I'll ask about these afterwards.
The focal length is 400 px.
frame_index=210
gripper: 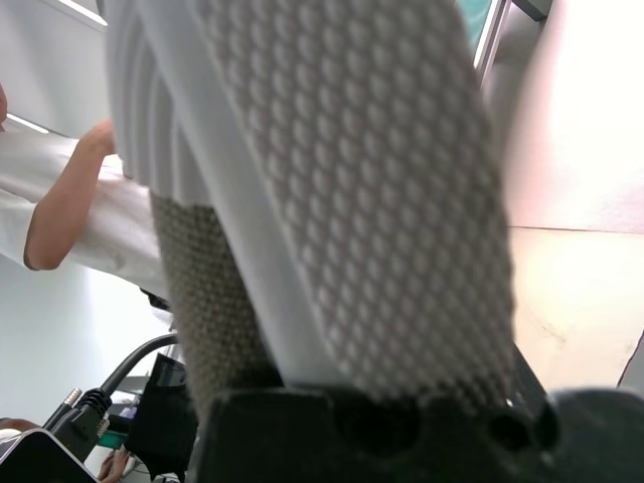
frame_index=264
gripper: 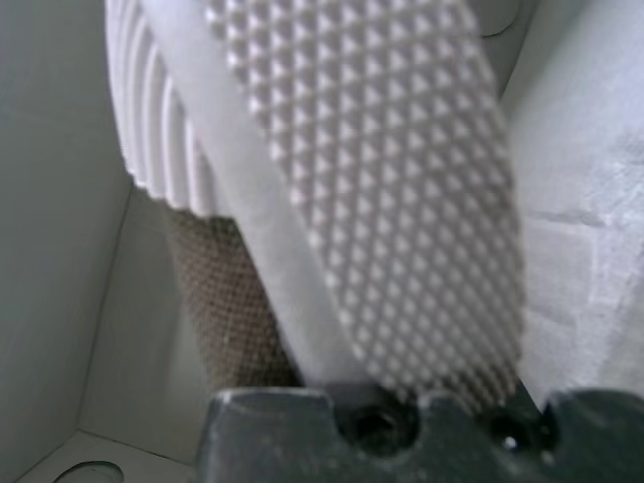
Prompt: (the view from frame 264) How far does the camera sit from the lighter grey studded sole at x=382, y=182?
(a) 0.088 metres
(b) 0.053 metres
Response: b

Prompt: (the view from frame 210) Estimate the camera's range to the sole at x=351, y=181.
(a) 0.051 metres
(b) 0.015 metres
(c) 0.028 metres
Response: a

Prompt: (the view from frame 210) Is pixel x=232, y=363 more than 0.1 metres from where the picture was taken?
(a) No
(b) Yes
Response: a

